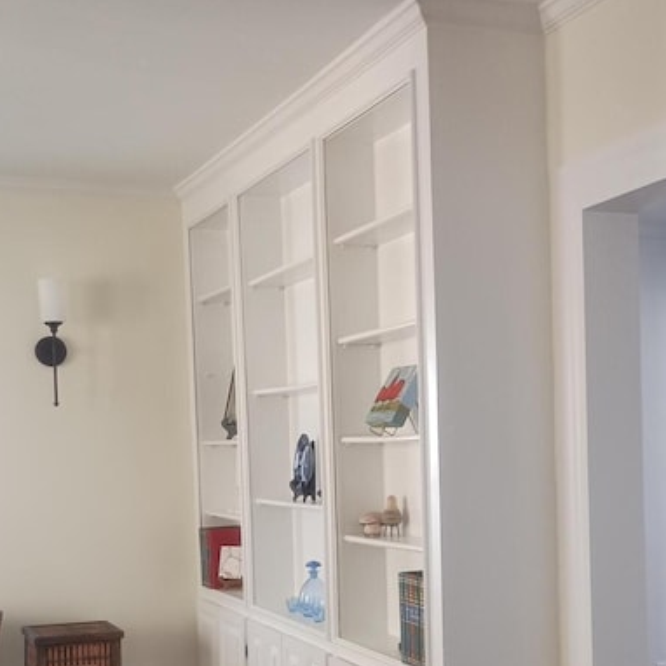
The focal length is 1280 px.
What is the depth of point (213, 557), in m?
5.28
